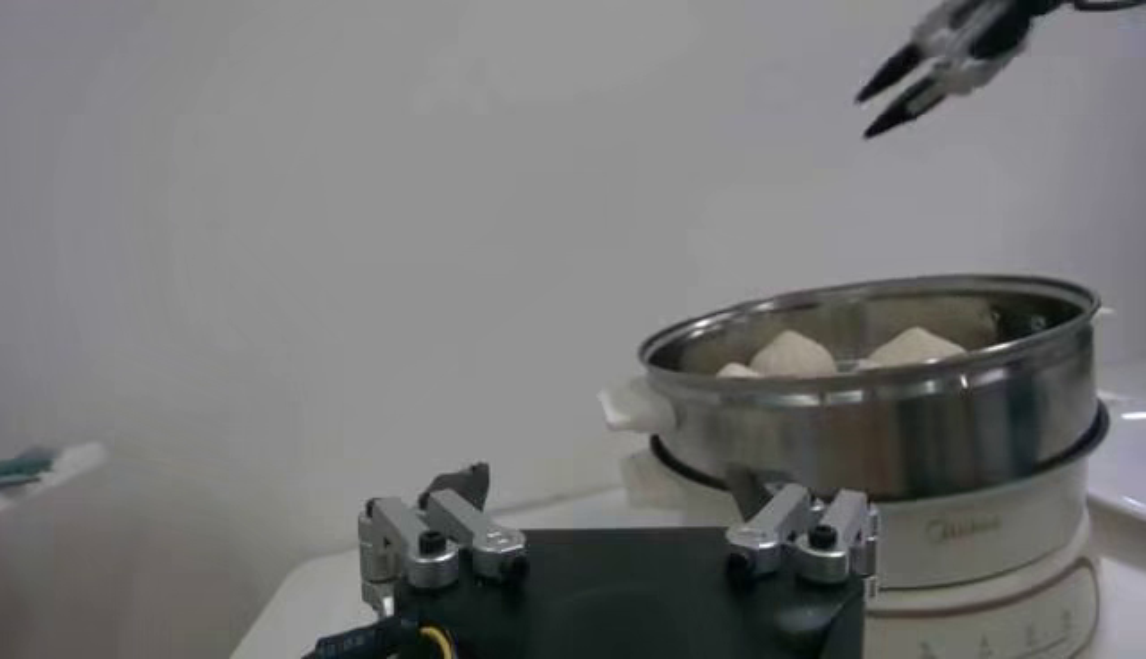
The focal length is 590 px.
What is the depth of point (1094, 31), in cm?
72.6
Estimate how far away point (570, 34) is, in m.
0.658
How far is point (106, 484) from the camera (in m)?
0.672
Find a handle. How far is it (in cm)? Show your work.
Location: (638, 410)
Opposite edges: (605, 420), (666, 399)
Size in pixels = √((666 - 605)² + (420 - 399)²) = 65 px
Actual size ≈ 4.3 cm
Distance = focal length × actual size / size in pixels = 590 × 4.3 / 65 = 39.0 cm
